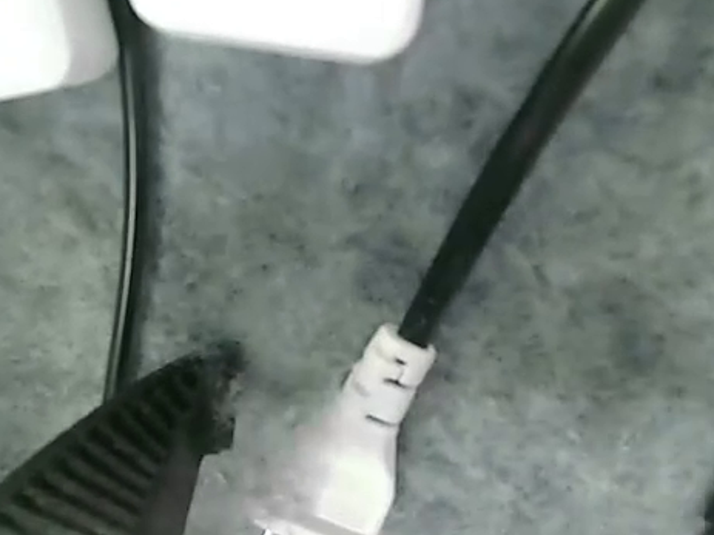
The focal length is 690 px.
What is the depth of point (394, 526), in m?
0.13
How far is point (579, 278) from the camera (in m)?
0.11
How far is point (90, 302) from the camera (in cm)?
11.7
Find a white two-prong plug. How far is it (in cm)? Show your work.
Position in the image: (330, 500)
Edge pixels: (294, 444), (394, 488)
Span in the image = sqrt((394 - 294)^2 + (488 - 444)^2) = 109 px
True span: about 1.9 cm
Depth = focal length * true span / span in the image = 690 * 1.9 / 109 = 12.0 cm
